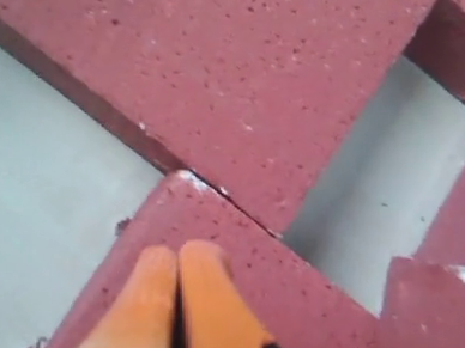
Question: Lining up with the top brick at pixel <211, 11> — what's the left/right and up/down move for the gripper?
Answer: Right 1.2 centimetres and up 3.9 centimetres

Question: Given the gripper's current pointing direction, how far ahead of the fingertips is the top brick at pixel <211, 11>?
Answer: 11.6 centimetres

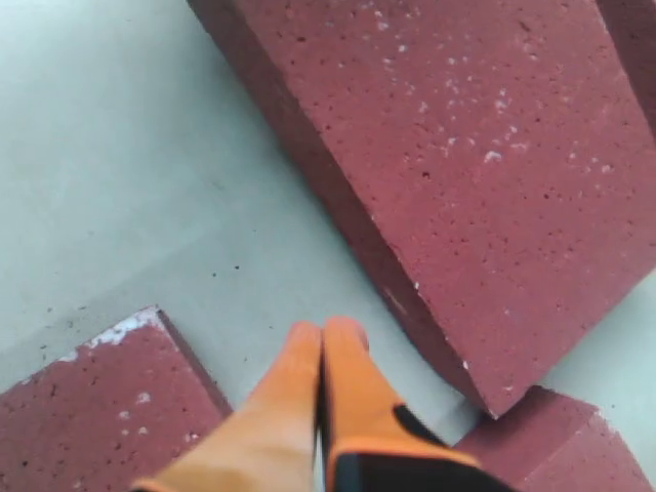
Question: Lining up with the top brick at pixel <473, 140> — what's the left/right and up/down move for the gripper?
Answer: Right 5.6 centimetres and up 3.6 centimetres

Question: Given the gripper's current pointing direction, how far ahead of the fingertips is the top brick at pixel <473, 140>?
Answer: 8.7 centimetres

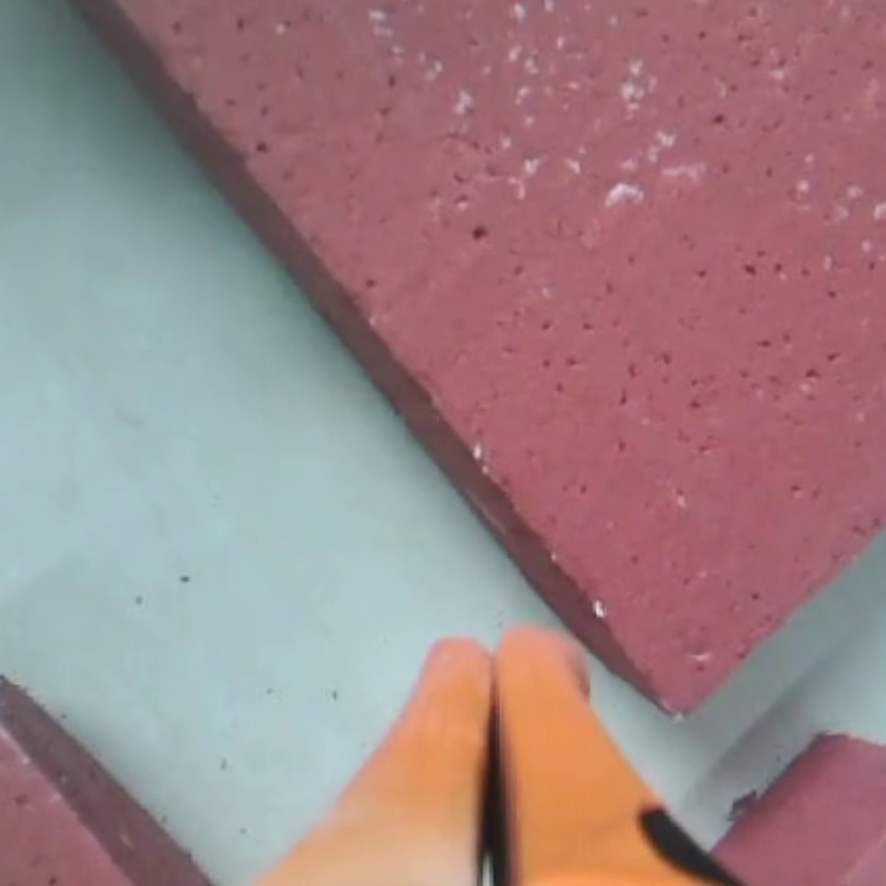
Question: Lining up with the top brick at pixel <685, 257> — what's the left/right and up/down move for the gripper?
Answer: Right 3.6 centimetres and up 3.7 centimetres

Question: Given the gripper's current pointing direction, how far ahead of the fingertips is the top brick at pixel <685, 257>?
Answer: 9.3 centimetres

